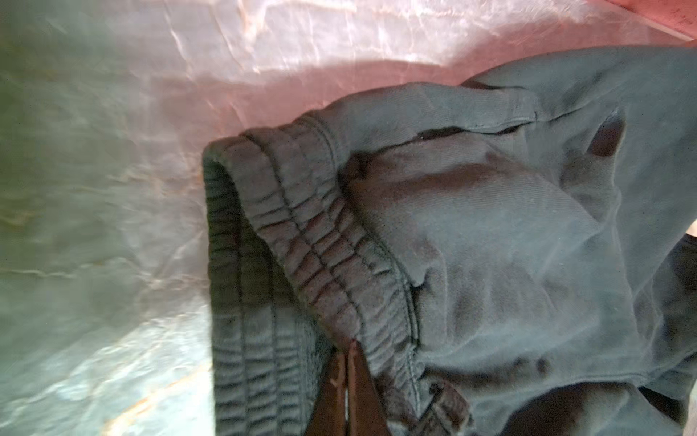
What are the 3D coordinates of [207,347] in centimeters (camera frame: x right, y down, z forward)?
(-6.9, 6.1, 12.2)

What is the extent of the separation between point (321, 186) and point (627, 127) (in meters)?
0.276

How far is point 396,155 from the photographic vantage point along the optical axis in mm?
140

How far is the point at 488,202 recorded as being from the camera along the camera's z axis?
0.465ft

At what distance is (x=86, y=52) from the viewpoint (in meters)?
0.110

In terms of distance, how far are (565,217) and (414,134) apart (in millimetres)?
124

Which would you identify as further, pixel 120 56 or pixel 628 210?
pixel 628 210

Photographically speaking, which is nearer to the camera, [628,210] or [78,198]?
[78,198]

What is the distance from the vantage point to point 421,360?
0.140 m

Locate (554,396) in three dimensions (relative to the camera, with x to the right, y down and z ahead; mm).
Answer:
(155, 125, 182)

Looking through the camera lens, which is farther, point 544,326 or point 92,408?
point 544,326

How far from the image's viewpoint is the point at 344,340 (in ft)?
0.320

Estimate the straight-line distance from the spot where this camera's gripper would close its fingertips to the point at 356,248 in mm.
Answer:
45

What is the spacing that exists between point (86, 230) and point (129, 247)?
0.017 m

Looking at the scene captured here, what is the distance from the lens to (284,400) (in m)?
0.123

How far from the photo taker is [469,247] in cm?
14.3

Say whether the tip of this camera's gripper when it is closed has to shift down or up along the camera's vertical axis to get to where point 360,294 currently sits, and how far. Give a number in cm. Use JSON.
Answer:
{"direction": "up", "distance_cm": 1.9}

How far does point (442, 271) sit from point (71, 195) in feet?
0.584

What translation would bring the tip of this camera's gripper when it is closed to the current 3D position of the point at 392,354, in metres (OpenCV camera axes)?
(0.024, 0.012, 0.026)

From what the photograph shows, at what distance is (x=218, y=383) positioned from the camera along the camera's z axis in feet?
0.396

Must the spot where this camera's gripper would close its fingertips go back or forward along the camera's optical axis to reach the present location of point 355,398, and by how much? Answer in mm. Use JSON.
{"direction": "back", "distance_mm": 27}

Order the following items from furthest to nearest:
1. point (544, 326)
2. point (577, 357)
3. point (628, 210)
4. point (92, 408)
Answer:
point (628, 210), point (577, 357), point (544, 326), point (92, 408)

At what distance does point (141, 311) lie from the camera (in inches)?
4.44

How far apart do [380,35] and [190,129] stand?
0.439 feet

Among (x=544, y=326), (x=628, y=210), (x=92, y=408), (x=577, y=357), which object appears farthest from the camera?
(x=628, y=210)

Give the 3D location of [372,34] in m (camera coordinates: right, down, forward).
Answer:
(0.018, -0.114, 0.165)

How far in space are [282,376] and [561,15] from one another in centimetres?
37.9
